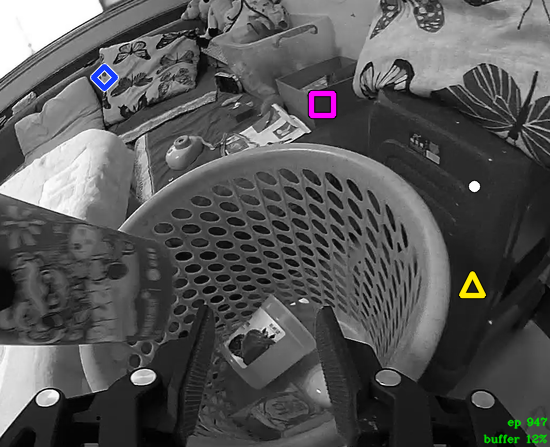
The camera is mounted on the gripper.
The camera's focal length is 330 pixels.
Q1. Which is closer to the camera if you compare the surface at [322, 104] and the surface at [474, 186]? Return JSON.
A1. {"estimate": "surface at [474, 186]"}

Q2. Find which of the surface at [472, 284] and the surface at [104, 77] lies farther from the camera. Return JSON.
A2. {"estimate": "surface at [104, 77]"}

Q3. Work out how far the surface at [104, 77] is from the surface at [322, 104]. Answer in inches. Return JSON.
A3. {"estimate_in": 54.4}

